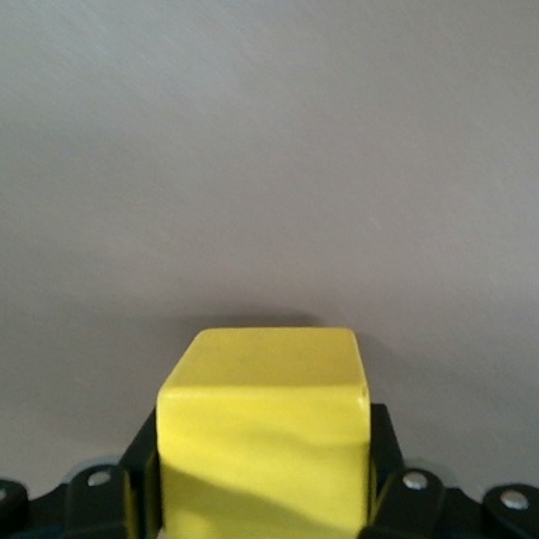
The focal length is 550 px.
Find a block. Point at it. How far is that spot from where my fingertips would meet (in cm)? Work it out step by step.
Where the fingertips would meet: at (275, 434), depth ≈ 16.4 cm
Block: at (261, 406), depth ≈ 12.1 cm
Forward = object depth − fingertip depth = 12.1 − 16.4 = -4.3 cm
Right of the fingertips ≈ 0.0 cm
Down from the fingertips ≈ -2.2 cm
Total distance = √(forward² + right² + down²) = √((-4.3)² + 0.0² + (-2.2)²) = 4.8 cm
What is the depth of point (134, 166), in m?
0.181
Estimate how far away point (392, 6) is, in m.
0.177
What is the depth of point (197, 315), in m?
0.186
